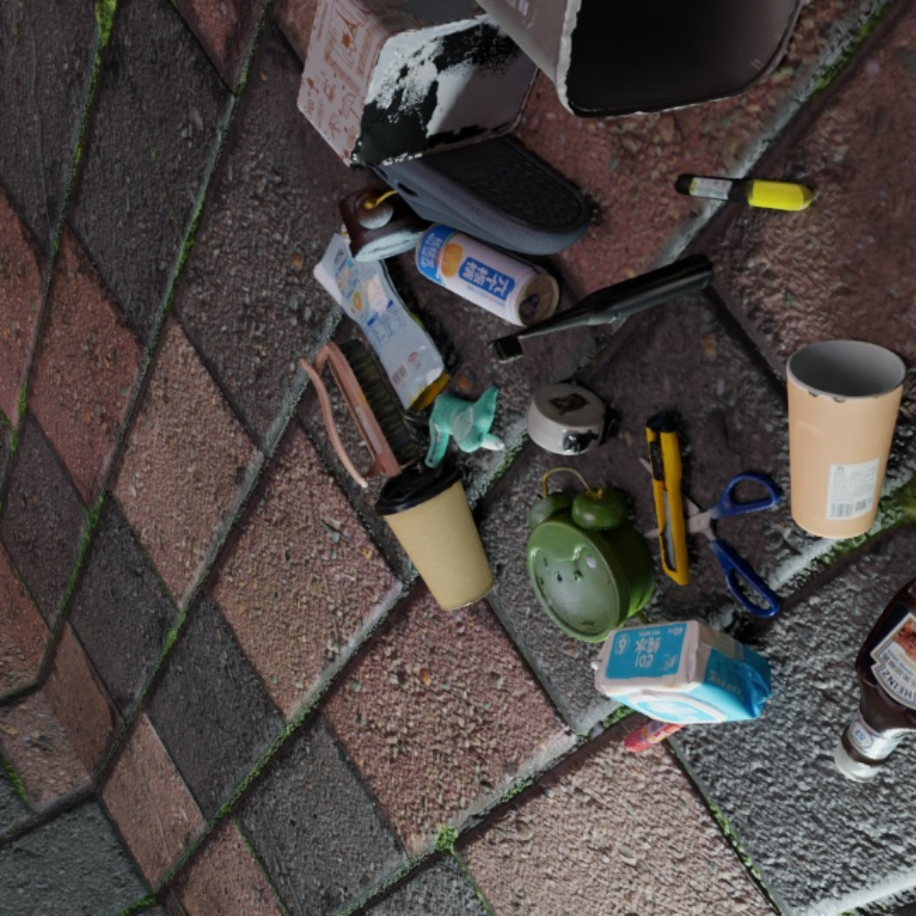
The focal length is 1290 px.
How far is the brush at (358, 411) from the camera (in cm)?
127.7
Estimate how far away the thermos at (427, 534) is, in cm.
128.5
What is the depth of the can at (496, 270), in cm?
111.8
